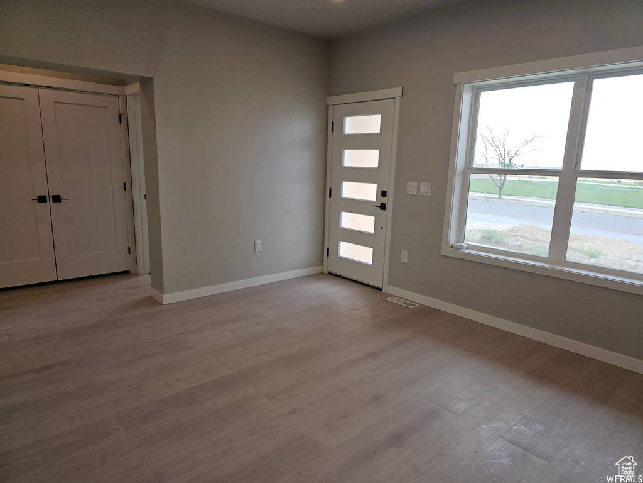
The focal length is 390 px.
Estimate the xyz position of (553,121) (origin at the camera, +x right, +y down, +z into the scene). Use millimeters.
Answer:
(1866, -962, 3131)

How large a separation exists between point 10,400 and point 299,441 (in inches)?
67.8

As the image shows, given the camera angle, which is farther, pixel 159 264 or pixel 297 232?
pixel 297 232

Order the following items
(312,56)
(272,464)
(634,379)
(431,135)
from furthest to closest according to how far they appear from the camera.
(312,56) > (431,135) > (634,379) > (272,464)

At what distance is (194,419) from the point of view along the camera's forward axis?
215cm

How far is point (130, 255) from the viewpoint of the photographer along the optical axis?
191 inches

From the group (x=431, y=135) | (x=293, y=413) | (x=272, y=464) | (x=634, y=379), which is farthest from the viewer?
(x=431, y=135)

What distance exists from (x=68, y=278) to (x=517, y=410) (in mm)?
4635

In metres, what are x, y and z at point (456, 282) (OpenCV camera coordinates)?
(1.30, 0.40, 3.76)

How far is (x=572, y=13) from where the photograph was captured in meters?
2.84

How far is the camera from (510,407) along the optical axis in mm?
2342

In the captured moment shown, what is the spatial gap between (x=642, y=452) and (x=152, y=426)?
2.56m

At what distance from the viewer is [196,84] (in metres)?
3.73

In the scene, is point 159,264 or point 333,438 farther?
point 159,264

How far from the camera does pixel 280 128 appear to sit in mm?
4426

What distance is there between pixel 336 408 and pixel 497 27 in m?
3.22

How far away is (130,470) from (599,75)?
386 centimetres

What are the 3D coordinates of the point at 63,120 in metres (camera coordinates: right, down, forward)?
(-2.77, -1.30, 4.18)

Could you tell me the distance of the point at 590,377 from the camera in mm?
2693

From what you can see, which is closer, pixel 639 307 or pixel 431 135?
pixel 639 307

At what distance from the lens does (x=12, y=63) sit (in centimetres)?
298

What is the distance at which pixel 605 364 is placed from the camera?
288 centimetres

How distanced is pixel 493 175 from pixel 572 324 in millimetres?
1390
